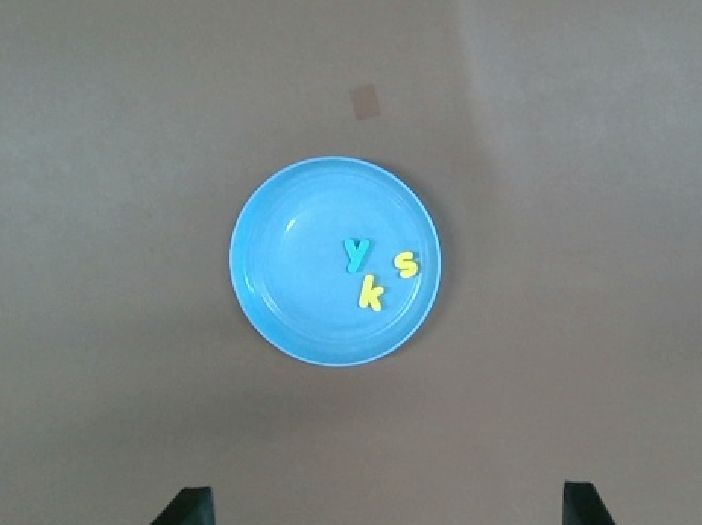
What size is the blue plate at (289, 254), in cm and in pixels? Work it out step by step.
Real size ≈ 19.7 cm
Edge pixels: (230, 261), (441, 261)
Apparent size = 441 − 230 = 211 px
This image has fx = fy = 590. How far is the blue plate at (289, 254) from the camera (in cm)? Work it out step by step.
Depth = focal length × real size / apparent size = 590 × 19.7 / 211 = 55.1 cm
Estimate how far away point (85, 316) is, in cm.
58.3
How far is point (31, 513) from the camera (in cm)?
61.5
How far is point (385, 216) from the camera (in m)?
0.56
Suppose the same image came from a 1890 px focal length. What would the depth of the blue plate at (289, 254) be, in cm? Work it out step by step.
Depth = focal length × real size / apparent size = 1890 × 19.7 / 211 = 176.5 cm
